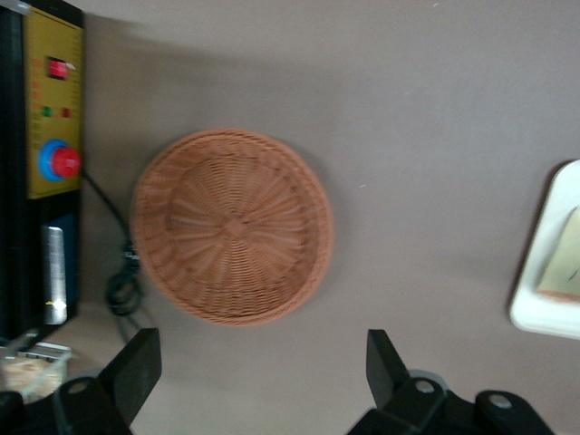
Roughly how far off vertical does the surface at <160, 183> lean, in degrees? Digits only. 30
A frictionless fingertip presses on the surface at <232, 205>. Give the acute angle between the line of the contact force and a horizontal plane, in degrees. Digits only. 87
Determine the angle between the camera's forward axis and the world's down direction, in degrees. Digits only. 15
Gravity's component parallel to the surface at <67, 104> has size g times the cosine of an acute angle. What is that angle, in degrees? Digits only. 2
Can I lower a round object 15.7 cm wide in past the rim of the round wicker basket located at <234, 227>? Yes
